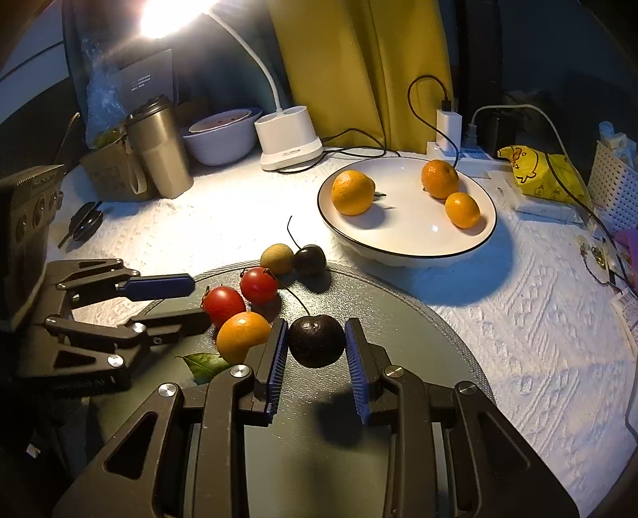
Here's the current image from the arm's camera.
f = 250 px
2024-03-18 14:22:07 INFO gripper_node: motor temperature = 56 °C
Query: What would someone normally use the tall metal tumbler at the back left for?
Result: It is normally used for holding and carrying drinks.
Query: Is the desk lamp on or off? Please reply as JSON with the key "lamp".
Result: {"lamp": "on"}
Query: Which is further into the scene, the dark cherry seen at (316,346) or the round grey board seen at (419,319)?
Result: the round grey board
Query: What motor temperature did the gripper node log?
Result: 56 °C
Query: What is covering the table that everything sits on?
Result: The table is covered with a white, textured cloth.
